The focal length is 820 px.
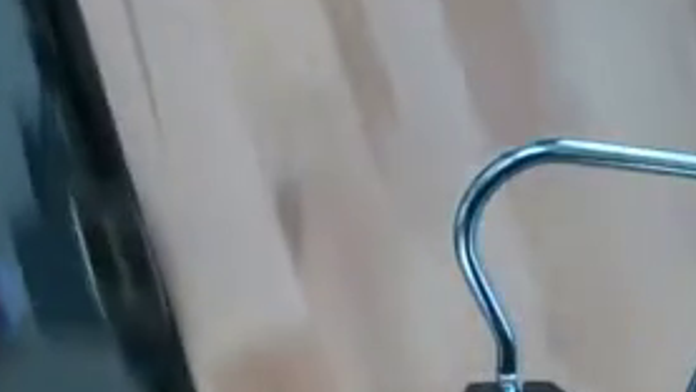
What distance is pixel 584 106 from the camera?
0.999ft

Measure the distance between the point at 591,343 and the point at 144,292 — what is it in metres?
0.166

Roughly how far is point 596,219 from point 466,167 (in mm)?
53

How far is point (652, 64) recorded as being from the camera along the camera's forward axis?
30.1 cm

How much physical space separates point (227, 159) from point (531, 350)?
0.142m

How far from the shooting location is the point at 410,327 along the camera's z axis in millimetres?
304

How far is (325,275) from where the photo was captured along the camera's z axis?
0.316 metres

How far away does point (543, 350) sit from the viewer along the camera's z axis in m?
0.291

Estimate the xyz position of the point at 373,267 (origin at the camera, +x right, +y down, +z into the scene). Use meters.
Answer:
(0.011, 0.028, 0.312)

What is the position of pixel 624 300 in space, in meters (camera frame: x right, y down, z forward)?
(0.102, 0.038, 0.288)

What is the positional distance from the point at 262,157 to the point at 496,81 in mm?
97

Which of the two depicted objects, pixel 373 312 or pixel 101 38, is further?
pixel 101 38

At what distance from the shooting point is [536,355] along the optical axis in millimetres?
291

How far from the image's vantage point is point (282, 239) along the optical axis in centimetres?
32.3

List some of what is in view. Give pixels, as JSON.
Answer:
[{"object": "silver wire clamp", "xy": [639, 277]}]

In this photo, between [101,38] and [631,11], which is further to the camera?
[101,38]

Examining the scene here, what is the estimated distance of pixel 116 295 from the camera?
0.289 metres
